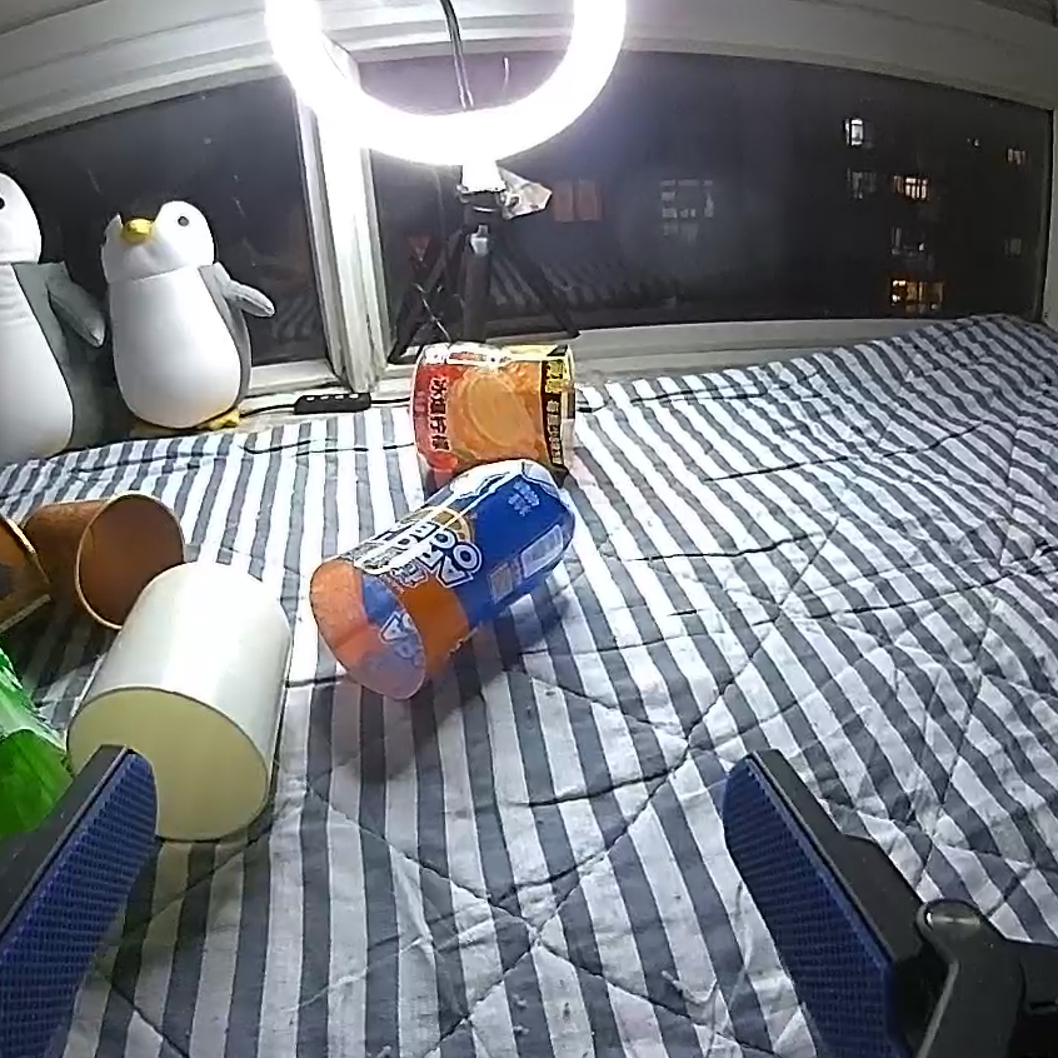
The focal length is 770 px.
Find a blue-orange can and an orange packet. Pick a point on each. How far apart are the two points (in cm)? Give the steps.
Blue-orange can: at (440, 575), depth: about 32.1 cm
Orange packet: at (497, 413), depth: about 47.6 cm
Difference across the image: about 10.0 cm
Depth difference = 47.6 - 32.1 = 15.5 cm
Straight-line distance = sqrt(difference across the image^2 + depth difference^2) = sqrt(10.0^2 + 15.5^2) = 18.4 cm
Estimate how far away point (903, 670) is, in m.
0.299
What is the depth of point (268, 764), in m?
0.257
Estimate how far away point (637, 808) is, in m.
0.264
